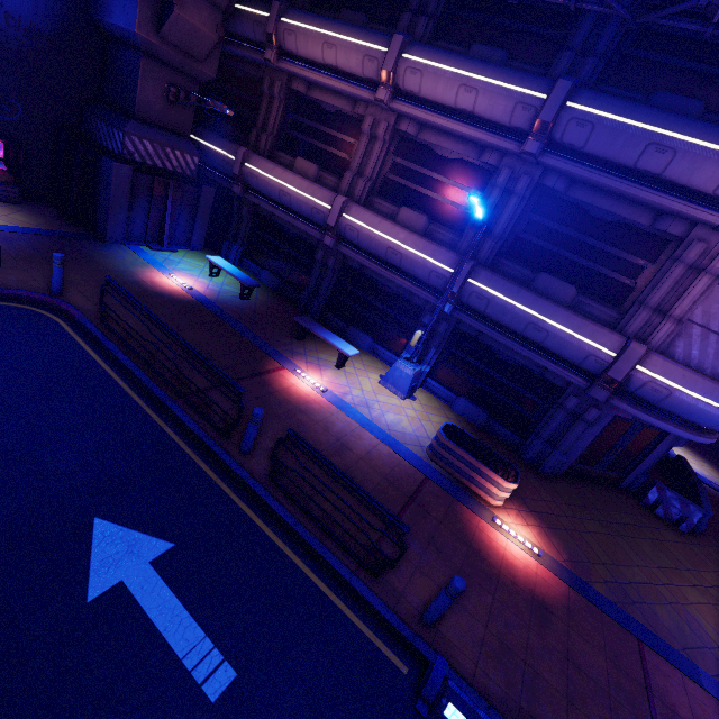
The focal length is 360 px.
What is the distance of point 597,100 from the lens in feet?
28.0

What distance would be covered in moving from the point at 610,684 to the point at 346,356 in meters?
9.28

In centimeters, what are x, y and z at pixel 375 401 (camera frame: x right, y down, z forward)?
(50, 129, 1099)

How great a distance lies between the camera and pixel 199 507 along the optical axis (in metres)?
6.03

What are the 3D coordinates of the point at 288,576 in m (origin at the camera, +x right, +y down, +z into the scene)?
(-1.12, 3.40, 5.63)

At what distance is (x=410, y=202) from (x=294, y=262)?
554 centimetres

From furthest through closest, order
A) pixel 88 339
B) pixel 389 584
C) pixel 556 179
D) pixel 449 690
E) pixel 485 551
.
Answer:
pixel 556 179
pixel 88 339
pixel 485 551
pixel 389 584
pixel 449 690

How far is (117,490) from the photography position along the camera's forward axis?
571 centimetres

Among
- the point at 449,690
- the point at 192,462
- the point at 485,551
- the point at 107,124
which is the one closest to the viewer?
the point at 449,690

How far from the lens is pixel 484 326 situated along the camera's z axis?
11.0 meters

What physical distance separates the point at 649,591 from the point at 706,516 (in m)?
5.68

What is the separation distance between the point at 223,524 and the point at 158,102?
14.4 metres

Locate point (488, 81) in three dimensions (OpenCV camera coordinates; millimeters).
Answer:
(3410, -7372, 9531)

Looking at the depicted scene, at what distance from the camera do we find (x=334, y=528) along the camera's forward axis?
6.50m

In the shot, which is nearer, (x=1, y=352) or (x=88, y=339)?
(x=1, y=352)

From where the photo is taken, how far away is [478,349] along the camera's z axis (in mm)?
12188

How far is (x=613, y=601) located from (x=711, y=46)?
12.7 meters

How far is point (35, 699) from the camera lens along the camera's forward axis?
11.8 ft

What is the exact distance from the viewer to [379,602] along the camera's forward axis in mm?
5656

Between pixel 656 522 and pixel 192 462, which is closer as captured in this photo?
pixel 192 462

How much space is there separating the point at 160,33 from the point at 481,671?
18135 millimetres

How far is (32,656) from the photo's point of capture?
3836 mm
